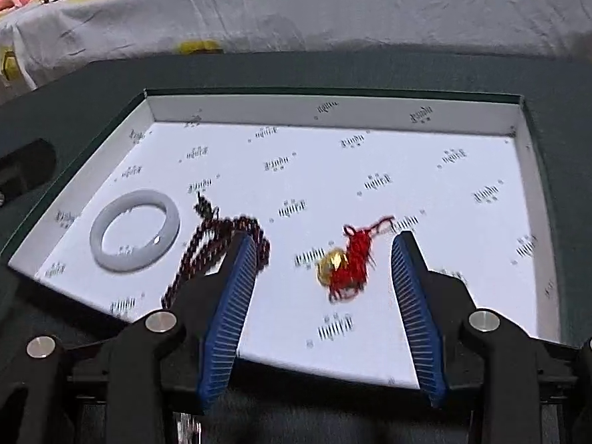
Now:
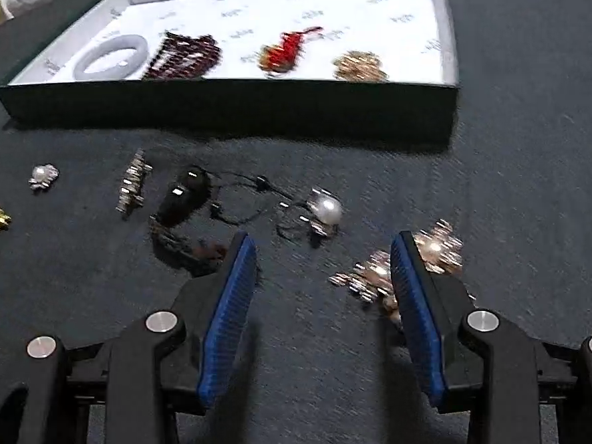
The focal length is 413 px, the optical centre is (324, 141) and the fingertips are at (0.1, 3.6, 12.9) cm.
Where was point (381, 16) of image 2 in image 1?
[461, 189]
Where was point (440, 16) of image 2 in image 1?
[530, 190]
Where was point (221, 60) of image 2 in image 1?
[270, 258]
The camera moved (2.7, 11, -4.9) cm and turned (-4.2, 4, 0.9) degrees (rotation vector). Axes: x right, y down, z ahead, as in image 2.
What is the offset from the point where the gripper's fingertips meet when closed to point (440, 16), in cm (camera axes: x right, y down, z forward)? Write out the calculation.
In image 1: (530, 190)
Lens distortion: too large to triangulate
Depth by eye ~ 28.1 cm
Right of the camera ~ 8.4 cm
Down from the camera ~ -9.0 cm
Offset = (right, down, depth) - fingertips = (8.4, -9.0, 28.1) - (0.1, 3.6, 12.9) = (8.3, -12.6, 15.2) cm
Is that point where the fingertips would close? no
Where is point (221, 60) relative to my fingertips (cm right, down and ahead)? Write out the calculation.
In image 1: (270, 258)
Lens distortion: small
With the camera's turn undone = (270, 258) rotated by (4.2, -4, -0.9) degrees = (243, 228)
Disparity in y = 228 - 60 = 168 px
Pixels from centre = 228 - 141 = 87 px
Depth = (focal length * move down - pixels from centre * move ahead) / disparity = (413 * 11 - 87 * (-4.9)) / 168 = (4543 - (-426.3)) / 168 = 4969.3 / 168 = 29.6 cm
Right of the camera ~ -7.7 cm
Down from the camera ~ -6.0 cm
Offset = (right, down, depth) - fingertips = (-7.7, -6.0, 29.6) - (0.1, 3.6, 12.9) = (-7.8, -9.6, 16.7) cm
Is that point where the fingertips would close? no
